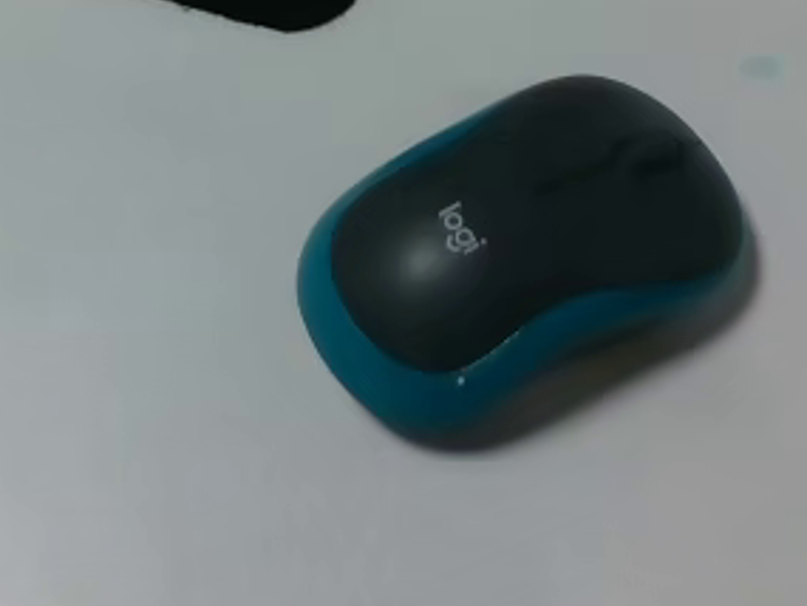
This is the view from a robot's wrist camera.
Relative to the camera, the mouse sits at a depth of 0.337 metres.
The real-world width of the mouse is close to 0.054 metres.
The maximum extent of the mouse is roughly 0.093 metres.
